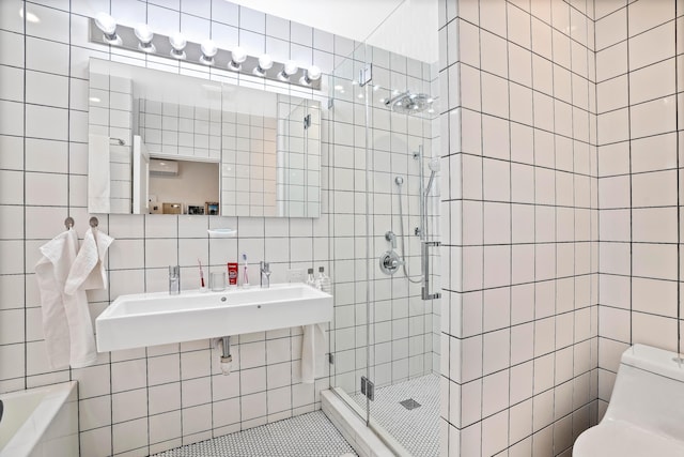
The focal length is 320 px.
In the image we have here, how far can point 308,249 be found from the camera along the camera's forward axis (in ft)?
6.84

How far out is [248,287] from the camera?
186cm

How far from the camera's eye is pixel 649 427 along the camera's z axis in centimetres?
119

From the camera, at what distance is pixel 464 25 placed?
1.07 meters

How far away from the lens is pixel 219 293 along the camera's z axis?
1723 mm

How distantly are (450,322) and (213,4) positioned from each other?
207 centimetres

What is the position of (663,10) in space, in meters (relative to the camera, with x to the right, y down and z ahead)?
(1.31, -0.89, 1.31)

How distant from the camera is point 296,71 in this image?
6.61ft

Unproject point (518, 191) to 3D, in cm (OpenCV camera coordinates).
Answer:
(67, -14, 121)

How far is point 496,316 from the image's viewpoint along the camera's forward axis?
1149mm

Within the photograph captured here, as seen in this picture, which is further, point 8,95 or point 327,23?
point 327,23

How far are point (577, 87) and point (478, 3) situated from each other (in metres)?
0.69

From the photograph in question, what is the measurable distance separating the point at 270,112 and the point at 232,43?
44cm

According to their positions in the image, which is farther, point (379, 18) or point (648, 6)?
point (379, 18)

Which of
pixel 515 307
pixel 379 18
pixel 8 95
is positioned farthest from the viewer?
pixel 379 18

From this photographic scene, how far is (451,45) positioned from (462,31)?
0.17ft

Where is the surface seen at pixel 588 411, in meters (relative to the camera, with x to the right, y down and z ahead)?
(1.15, 0.85, 1.49)

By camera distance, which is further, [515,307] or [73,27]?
[73,27]

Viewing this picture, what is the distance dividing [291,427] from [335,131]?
6.09 feet

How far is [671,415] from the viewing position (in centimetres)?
115

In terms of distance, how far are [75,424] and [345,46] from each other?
262cm

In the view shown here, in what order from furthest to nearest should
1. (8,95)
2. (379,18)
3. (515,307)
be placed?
(379,18) > (8,95) > (515,307)

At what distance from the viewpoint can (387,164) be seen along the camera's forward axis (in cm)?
175
